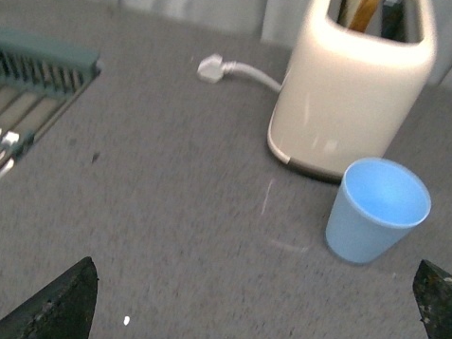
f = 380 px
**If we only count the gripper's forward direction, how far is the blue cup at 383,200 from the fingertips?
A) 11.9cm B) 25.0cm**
B

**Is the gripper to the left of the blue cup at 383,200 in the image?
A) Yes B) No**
A

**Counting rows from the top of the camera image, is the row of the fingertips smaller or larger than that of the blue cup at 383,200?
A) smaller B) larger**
B

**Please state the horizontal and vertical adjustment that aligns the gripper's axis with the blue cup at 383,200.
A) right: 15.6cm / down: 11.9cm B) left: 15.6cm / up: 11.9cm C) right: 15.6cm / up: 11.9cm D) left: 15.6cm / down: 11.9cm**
A

